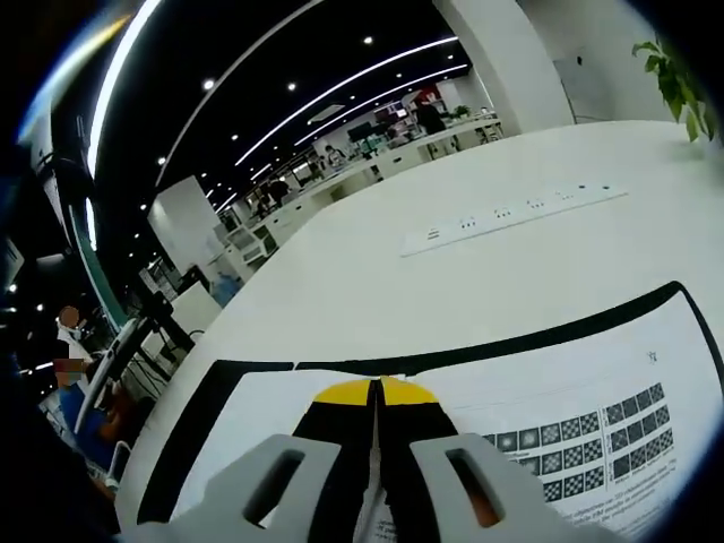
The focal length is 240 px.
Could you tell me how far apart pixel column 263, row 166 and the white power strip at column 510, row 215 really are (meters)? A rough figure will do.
Approximately 6.2 metres
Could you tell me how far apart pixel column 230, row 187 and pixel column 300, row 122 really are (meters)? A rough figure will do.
Approximately 2.4 metres
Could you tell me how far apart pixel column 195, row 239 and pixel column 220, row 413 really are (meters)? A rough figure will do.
Approximately 4.7 metres
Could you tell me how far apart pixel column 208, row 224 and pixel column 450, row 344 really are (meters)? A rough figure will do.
Approximately 5.0 metres
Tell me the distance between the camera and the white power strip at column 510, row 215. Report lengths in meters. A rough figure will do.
Approximately 0.2 metres
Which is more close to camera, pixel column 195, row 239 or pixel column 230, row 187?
Pixel column 195, row 239
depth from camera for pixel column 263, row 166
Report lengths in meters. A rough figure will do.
Approximately 5.0 metres
